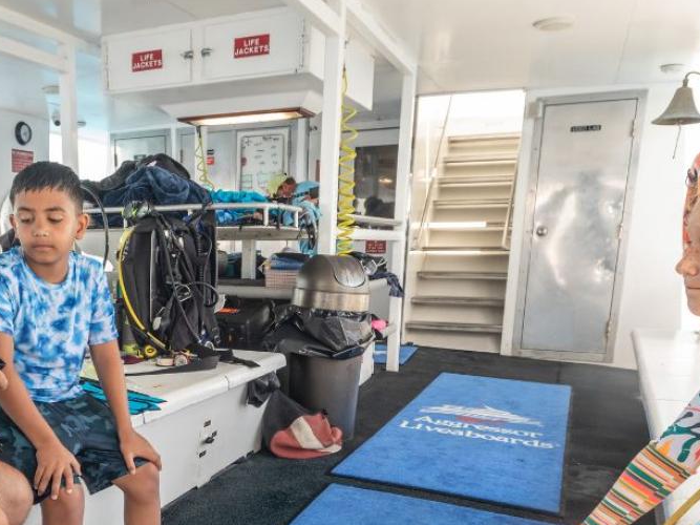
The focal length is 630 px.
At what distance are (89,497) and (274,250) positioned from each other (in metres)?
3.87

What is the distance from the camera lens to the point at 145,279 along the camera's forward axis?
2707mm

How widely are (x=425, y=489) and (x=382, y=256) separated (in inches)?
105

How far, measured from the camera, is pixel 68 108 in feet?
13.5

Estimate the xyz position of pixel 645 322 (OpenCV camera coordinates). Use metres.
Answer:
(2.68, 0.58, 6.05)

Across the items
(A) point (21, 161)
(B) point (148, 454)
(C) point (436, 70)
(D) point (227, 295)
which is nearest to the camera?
(B) point (148, 454)

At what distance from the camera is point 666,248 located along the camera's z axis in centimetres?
601

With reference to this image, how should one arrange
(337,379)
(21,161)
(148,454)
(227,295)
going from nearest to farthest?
1. (148,454)
2. (337,379)
3. (227,295)
4. (21,161)

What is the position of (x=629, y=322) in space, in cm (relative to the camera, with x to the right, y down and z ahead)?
(255, 59, 608)

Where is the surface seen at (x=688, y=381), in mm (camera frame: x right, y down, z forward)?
(1709, 624, 3356)

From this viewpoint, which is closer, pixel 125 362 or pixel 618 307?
pixel 125 362

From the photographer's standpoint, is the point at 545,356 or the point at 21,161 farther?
the point at 21,161

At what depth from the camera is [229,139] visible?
7.06m

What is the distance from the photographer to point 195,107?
14.9ft

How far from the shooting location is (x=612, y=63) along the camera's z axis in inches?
214

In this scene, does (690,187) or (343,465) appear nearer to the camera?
(343,465)

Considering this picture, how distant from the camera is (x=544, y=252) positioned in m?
6.27

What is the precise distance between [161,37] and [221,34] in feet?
1.61

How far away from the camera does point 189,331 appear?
275 centimetres

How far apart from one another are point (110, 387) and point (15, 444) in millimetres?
291

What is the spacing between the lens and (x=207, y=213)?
310 cm

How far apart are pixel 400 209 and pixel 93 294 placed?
12.9 ft

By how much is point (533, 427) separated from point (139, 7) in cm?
352
